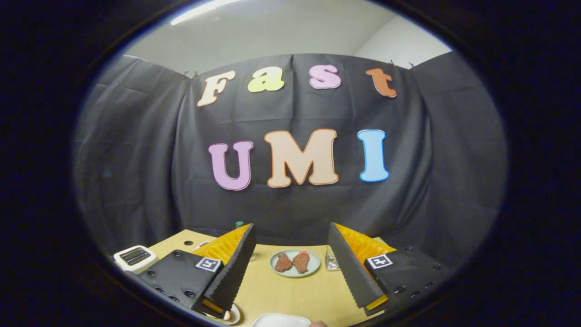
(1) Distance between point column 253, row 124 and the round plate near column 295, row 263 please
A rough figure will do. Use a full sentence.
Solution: The segment joining point column 253, row 124 and the round plate near column 295, row 263 has a length of 787 mm.
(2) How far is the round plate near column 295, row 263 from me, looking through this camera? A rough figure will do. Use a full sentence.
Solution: The camera is separated from the round plate near column 295, row 263 by 474 mm.
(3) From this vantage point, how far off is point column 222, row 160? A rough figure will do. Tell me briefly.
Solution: The depth of point column 222, row 160 is 771 mm.
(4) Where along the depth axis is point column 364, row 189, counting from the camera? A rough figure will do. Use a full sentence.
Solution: Along the camera's viewing axis, point column 364, row 189 is 714 mm out.
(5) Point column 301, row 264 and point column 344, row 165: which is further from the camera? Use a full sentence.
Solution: Comparing how far point column 301, row 264 and point column 344, row 165 are from the camera, the farther is point column 344, row 165.
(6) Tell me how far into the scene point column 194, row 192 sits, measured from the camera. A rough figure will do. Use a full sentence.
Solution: From where the picture was taken, point column 194, row 192 is about 786 mm away.
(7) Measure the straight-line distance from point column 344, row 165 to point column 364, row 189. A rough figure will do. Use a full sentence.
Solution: The actual distance between point column 344, row 165 and point column 364, row 189 is close to 184 mm.
